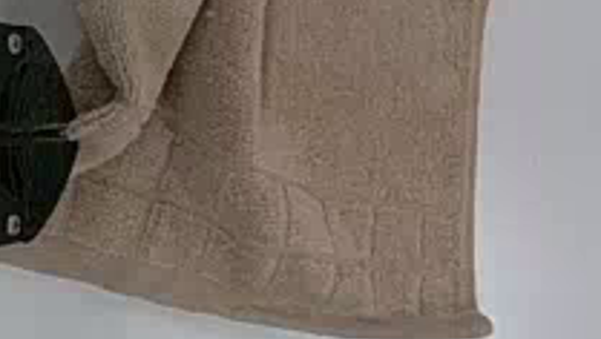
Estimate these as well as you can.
Give an estimate of the distance between the point at (219, 136) and the point at (211, 297). Answer in centimeters. Answer in JSON.
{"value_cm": 7}
Give an estimate of the distance between the point at (99, 61) and the point at (332, 305). Answer in centimeters. Answer in JSON.
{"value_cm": 14}
Give an estimate of the distance between the point at (372, 101) and the point at (196, 30). Answer in centimeters. Answer in JSON.
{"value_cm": 9}
How far away does the point at (130, 110) sit from the point where this was shot in centimeters? Answer in JSON.
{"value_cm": 23}
At what distance from the camera does the point at (372, 101) appear in centimeters? Answer in JSON.
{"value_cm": 30}
Please tell me the depth of the point at (211, 297) as seen from the camera. Answer in centimeters. Answer in JSON.
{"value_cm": 26}
Depth to the point at (332, 305), please. Answer in centimeters. Answer in JSON.
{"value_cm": 28}
Is the point at (99, 61) out past 10 centimetres from the camera? Answer in JSON.
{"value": true}
